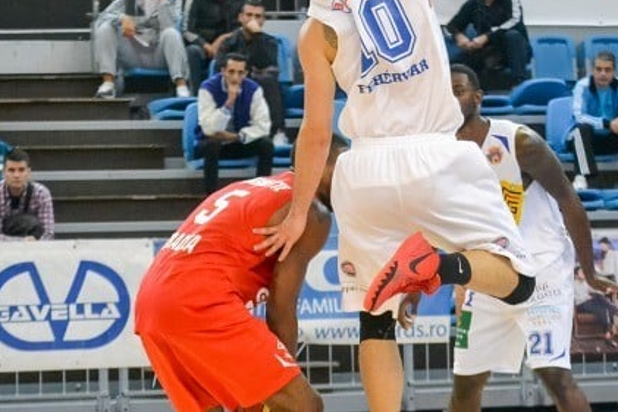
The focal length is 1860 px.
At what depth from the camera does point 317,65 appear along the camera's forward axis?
6.55 m

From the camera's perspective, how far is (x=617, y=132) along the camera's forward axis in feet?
54.0

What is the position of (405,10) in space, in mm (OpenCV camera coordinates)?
(340, -685, 6527)

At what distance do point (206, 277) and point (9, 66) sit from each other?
458 inches

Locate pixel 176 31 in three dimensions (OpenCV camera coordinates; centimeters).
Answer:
(-120, -159, 1703)

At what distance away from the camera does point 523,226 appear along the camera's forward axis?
349 inches

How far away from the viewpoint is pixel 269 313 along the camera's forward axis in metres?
6.48

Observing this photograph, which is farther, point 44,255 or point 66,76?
point 66,76

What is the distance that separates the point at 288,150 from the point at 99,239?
9.89ft

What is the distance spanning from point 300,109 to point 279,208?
1041 centimetres

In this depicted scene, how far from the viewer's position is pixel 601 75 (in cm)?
1639

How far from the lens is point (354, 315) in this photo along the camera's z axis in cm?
1402

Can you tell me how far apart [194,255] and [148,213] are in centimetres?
951

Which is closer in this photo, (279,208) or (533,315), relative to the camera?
(279,208)

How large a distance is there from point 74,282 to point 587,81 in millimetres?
5479

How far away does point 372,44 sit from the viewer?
653 centimetres

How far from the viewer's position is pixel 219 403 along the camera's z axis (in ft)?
21.8

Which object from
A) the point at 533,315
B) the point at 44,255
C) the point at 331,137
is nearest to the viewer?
the point at 331,137

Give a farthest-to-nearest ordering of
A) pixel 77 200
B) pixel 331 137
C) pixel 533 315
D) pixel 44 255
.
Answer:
pixel 77 200 > pixel 44 255 > pixel 533 315 > pixel 331 137

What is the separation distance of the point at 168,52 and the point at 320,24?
1058 centimetres

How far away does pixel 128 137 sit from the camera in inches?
667

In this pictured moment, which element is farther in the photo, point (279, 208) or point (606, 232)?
point (606, 232)

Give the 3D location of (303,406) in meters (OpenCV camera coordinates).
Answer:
(-0.02, 0.70, 6.44)
